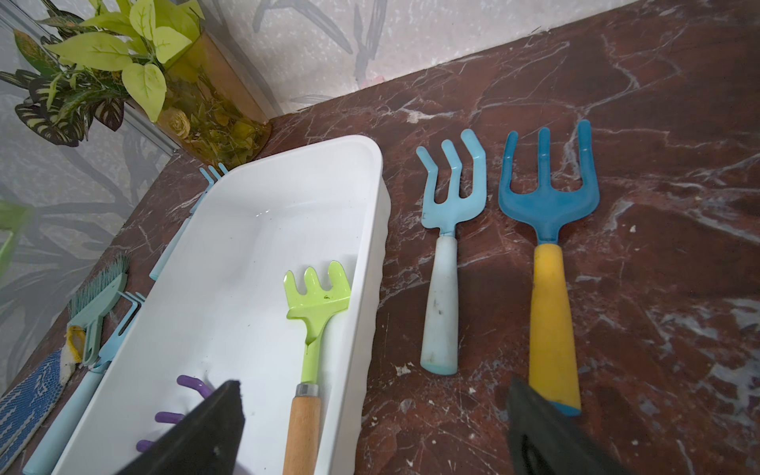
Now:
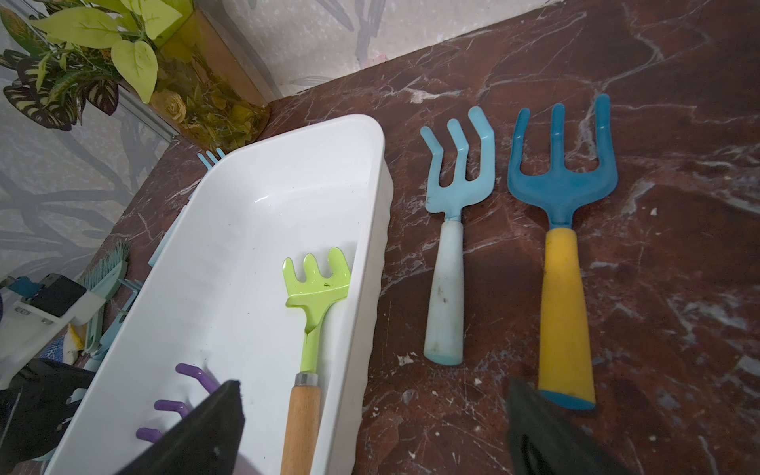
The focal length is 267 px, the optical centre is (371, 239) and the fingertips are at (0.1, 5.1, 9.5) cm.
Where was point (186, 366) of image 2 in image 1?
[187, 378]
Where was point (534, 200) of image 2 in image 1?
[523, 217]
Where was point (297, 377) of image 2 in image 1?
[298, 387]
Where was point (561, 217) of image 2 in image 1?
[548, 233]
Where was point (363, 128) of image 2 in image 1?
[362, 148]
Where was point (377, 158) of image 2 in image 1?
[375, 176]
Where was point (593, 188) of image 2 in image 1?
[577, 206]
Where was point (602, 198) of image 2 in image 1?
[585, 216]
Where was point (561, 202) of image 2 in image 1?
[548, 219]
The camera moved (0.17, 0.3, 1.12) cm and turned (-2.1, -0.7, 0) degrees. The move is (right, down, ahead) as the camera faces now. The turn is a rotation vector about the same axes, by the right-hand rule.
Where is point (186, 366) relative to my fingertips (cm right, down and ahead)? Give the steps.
In image 1: (187, 378)
Lens distortion: small
Without the rotation = (187, 378) rotated by (2.1, 0.7, 0) degrees = (195, 365)
Parallax in x = 195 - 186 = 9 px, too small to triangulate
Depth: about 26.6 cm
Right of the camera: about -18.5 cm
Down from the camera: about 11.9 cm
From the fingertips = (right, down, depth) - fingertips = (-18.5, 11.9, 26.6) - (0.1, 5.1, 9.5) = (-18.6, 6.8, 17.1) cm
Between the fingers? no
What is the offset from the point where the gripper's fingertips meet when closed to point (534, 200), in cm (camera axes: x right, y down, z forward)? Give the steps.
In image 1: (523, 217)
Lens distortion: small
Without the rotation = (523, 217) rotated by (2.1, 0.7, 0) degrees = (528, 207)
Parallax in y = 207 - 200 = 7 px, too small to triangulate
Depth: about 20.8 cm
Right of the camera: about 12.7 cm
Down from the camera: about -2.8 cm
From the fingertips = (right, down, depth) - fingertips = (12.7, -2.8, 20.8) - (0.1, 5.1, 9.5) = (12.6, -7.9, 11.3) cm
Between the fingers? no
